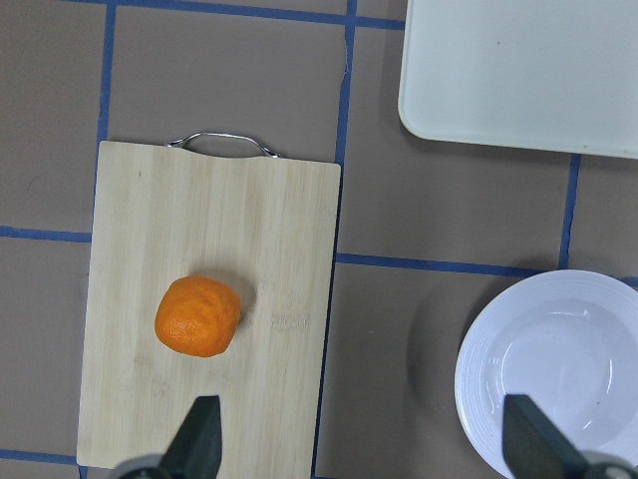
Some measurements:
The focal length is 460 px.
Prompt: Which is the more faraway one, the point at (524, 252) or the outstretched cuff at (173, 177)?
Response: No outstretched cuff in this image

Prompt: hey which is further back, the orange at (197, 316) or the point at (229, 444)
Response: point at (229, 444)

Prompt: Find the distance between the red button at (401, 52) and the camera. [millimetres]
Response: No red button visible

